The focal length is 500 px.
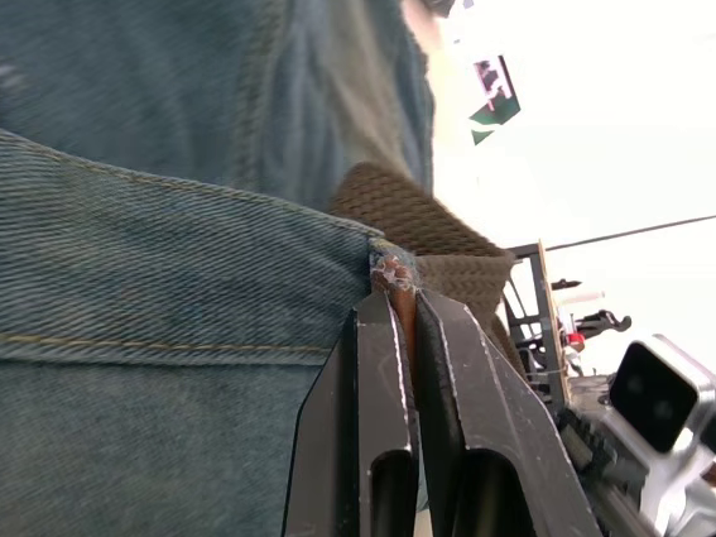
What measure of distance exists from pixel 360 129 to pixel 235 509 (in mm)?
220

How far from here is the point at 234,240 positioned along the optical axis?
0.11 metres

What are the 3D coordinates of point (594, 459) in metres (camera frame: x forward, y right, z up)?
(0.222, 0.107, -0.087)

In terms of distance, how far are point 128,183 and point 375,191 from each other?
80mm

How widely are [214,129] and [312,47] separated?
101 millimetres

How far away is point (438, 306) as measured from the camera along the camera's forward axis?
0.09m

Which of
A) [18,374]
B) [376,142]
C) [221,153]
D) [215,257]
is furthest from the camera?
[376,142]

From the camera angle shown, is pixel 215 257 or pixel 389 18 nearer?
pixel 215 257

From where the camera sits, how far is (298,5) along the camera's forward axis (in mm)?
218

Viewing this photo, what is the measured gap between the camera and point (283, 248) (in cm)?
11.7

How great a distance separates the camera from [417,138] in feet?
1.33

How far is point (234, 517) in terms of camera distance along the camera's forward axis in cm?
10.3

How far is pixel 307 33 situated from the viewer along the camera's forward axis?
0.23 m

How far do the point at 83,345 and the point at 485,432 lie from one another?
7.0 centimetres

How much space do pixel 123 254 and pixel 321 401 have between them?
0.175 ft

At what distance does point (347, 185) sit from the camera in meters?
0.17

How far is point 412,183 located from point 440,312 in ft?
0.28

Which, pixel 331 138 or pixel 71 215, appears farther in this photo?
pixel 331 138

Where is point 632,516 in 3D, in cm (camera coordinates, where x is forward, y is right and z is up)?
(20.6, 11.7, -10.5)

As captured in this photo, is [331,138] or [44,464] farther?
[331,138]

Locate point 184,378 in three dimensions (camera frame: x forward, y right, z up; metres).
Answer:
(0.099, -0.035, -0.022)

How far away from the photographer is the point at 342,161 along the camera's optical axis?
0.24 meters

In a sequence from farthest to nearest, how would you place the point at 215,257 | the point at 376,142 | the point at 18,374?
1. the point at 376,142
2. the point at 215,257
3. the point at 18,374
